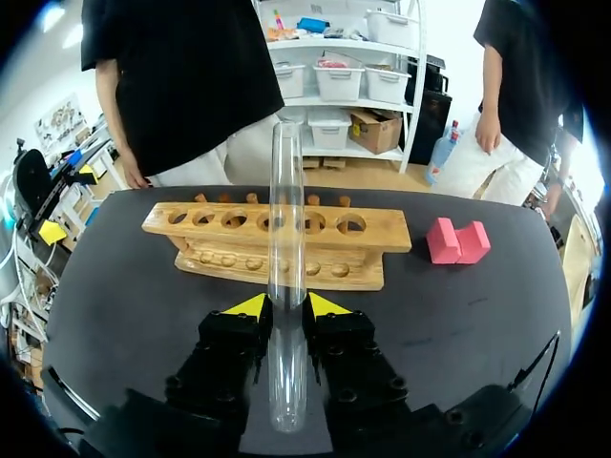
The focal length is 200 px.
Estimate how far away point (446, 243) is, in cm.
17.5
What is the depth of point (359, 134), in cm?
138.2
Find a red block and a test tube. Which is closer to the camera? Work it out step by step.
Red block: pixel (456, 240), depth ≈ 17.5 cm
Test tube: pixel (285, 239), depth ≈ 10.0 cm
Depths: 10.0 < 17.5
Closer to the camera: test tube
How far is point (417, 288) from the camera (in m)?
0.183
